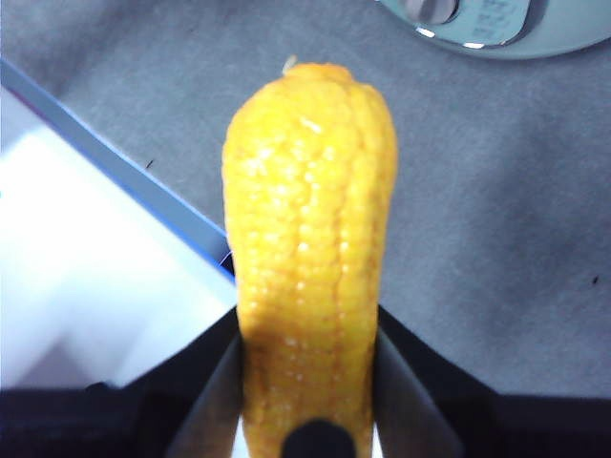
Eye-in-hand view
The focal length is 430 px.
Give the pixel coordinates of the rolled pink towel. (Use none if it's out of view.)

none

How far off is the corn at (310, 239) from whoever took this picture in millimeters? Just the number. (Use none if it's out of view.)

91

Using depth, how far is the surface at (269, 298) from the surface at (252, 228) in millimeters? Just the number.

16

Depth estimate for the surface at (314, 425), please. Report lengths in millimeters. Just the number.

90

